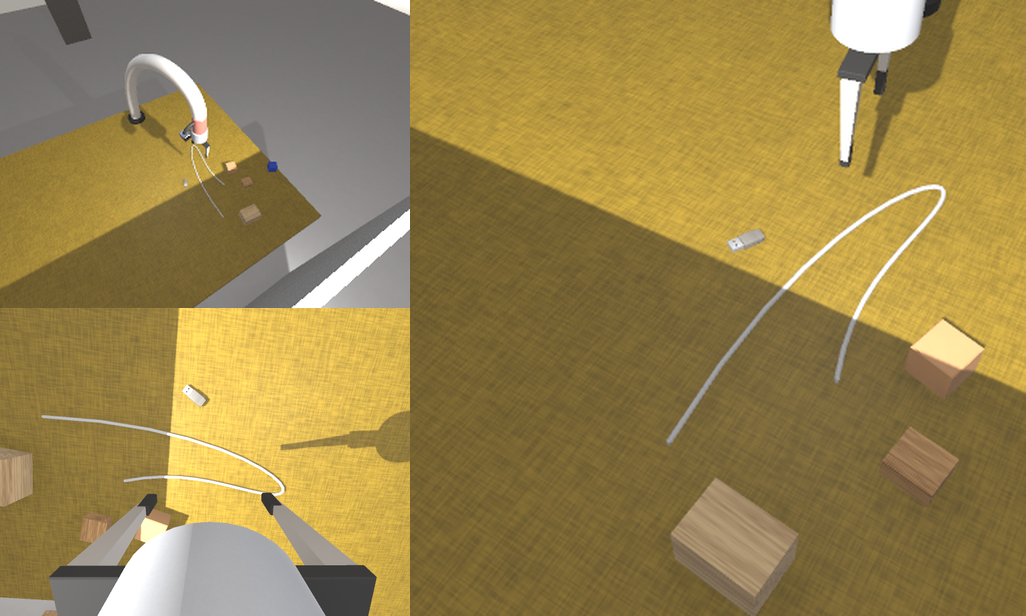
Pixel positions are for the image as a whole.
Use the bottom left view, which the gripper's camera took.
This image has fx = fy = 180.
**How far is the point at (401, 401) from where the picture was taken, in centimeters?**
28.8 centimeters

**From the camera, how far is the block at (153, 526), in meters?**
0.289 meters

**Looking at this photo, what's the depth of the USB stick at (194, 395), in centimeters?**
27.0 centimeters

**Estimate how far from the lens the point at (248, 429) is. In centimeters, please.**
29.1 centimeters

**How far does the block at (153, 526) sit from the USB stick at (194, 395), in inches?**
8.2 inches

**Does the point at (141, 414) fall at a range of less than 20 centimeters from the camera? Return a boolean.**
False

